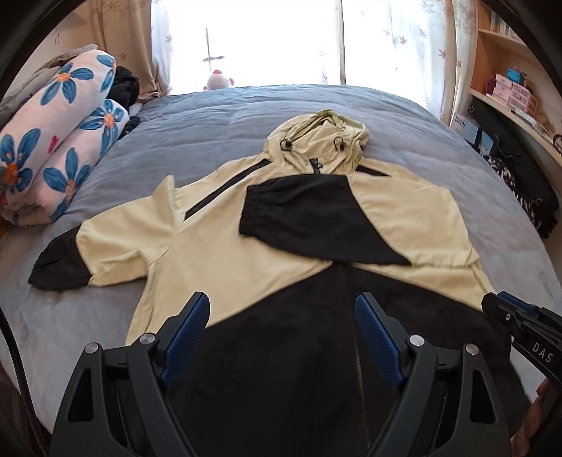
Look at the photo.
[INFO] the soft toy at column 220, row 79 distance from lens: 97.0 cm
[INFO] the soft toy at column 220, row 79 distance from the point at column 190, row 210: 108.6 cm
[INFO] range to the point at column 378, row 400: 15.7 cm
[INFO] dist the point at column 304, row 190 to the point at column 219, row 335: 25.5 cm
[INFO] measured distance the point at column 236, row 236 to the point at column 365, row 315: 23.6 cm
[INFO] distance the point at column 277, row 345 to the point at column 378, row 400: 12.6 cm
[INFO] the point at column 365, row 315 camera depth: 9.6 cm
[INFO] depth of the point at column 304, row 190: 35.2 cm
